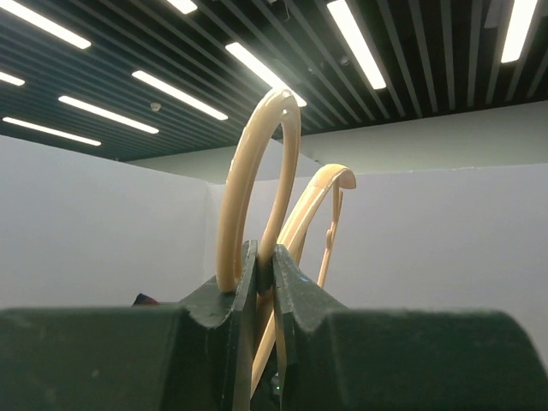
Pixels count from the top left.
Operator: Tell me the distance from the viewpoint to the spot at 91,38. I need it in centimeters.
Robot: 219.7 cm or so.
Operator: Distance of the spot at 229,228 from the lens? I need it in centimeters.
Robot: 8.4 cm, roughly.
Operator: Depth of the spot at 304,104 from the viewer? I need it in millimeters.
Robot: That's 3159 mm.
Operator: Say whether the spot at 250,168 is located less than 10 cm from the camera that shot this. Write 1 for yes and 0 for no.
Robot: 1
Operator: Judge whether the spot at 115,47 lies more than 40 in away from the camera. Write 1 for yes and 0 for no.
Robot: 1
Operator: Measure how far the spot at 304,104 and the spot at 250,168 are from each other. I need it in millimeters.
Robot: roughly 3245 mm
